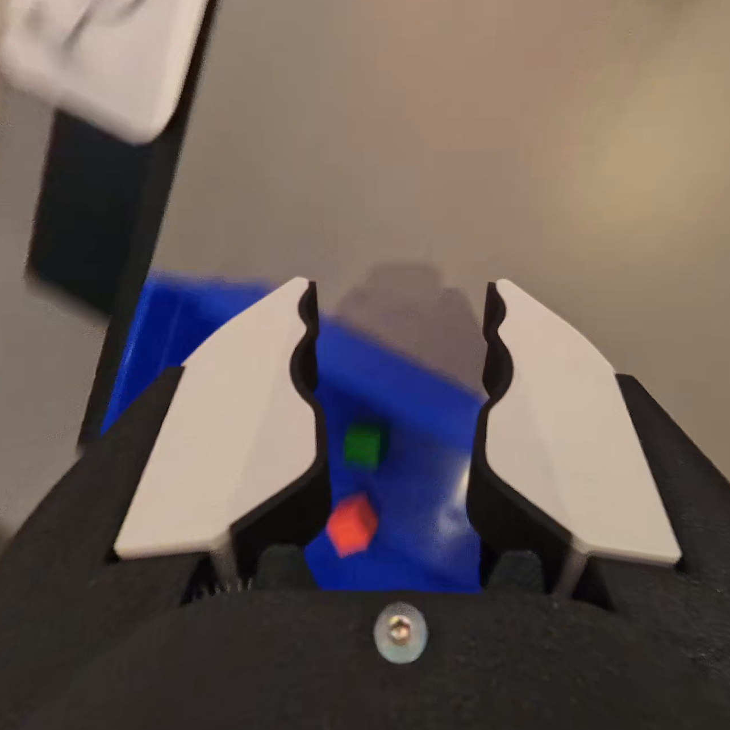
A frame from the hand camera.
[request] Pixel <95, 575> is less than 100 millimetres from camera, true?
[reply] yes
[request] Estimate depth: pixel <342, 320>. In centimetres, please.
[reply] 33.5 centimetres
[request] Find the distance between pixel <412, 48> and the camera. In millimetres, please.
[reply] 264 millimetres
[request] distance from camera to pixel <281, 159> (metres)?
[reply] 0.315 metres
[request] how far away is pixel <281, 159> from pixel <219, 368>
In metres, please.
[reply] 0.266 metres
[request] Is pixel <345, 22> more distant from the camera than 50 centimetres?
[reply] no
